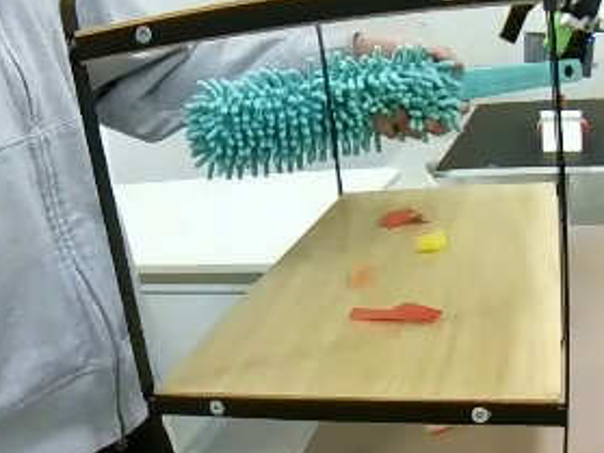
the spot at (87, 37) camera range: 33 cm
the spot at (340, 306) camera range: 46 cm
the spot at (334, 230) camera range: 61 cm
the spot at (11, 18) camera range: 56 cm
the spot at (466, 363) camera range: 37 cm
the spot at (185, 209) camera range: 147 cm
